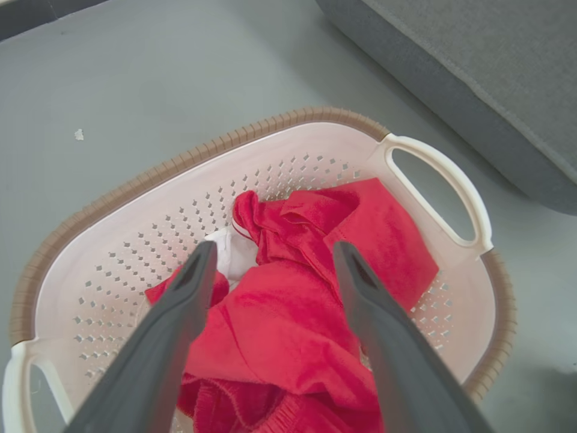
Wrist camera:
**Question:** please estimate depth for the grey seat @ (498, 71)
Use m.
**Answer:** 0.300 m

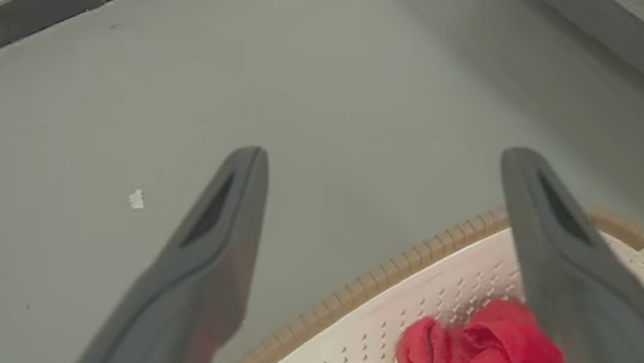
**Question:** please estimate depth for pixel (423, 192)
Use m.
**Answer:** 0.503 m

